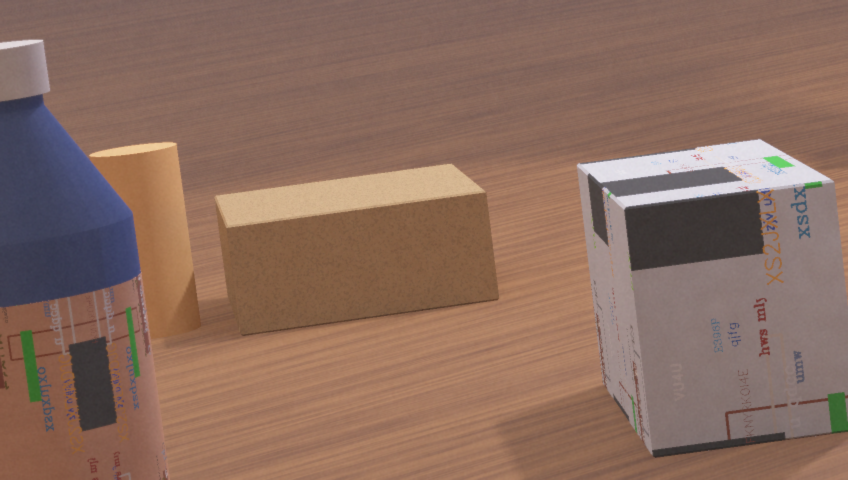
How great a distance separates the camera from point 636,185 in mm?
965

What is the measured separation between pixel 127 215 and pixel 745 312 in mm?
223

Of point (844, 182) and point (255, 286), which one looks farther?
point (844, 182)

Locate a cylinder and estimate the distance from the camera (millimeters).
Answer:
(157, 231), 1274 millimeters

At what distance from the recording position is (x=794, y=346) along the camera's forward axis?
0.927 metres

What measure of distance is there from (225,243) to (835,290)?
1.381 feet

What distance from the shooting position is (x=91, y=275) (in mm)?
770

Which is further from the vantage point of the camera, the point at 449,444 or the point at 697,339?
the point at 449,444

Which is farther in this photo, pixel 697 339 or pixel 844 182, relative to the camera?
pixel 844 182

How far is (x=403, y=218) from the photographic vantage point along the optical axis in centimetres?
125.7

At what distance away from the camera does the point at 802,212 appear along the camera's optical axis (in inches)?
36.28

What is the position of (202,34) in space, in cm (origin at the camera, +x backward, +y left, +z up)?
(-331.7, 24.0, 22.2)

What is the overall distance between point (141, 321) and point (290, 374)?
367 millimetres

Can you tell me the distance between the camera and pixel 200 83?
263.1cm

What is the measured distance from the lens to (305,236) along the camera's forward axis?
4.111 feet

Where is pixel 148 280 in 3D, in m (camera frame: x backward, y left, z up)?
(-1.275, 0.115, -0.017)

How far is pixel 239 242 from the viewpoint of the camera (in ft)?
4.102

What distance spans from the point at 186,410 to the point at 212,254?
0.418m
